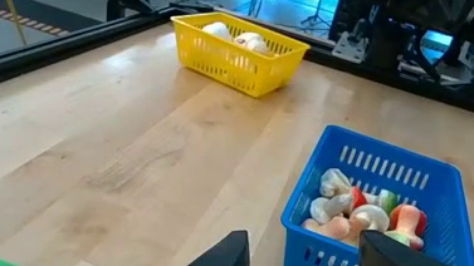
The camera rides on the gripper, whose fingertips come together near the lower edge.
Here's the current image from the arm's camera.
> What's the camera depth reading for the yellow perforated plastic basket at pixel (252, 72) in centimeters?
Roughly 49.3 centimetres.
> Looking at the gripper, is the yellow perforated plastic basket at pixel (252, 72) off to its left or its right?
Left.
